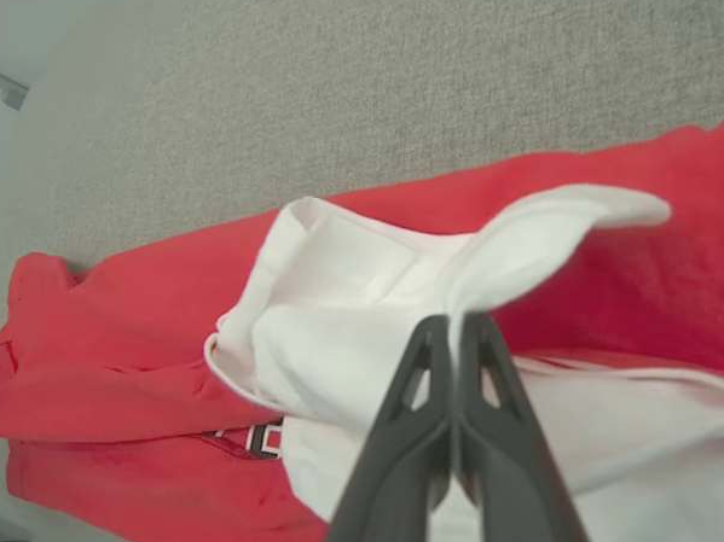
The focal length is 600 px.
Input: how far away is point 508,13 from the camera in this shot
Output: Around 7.7 inches.
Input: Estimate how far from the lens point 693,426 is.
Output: Around 4.4 inches.
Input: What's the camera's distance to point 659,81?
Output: Around 6.0 inches.
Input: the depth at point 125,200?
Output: Around 15.0 inches.
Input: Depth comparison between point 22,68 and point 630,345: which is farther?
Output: Point 22,68.
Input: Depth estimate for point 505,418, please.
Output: Around 3.2 inches.
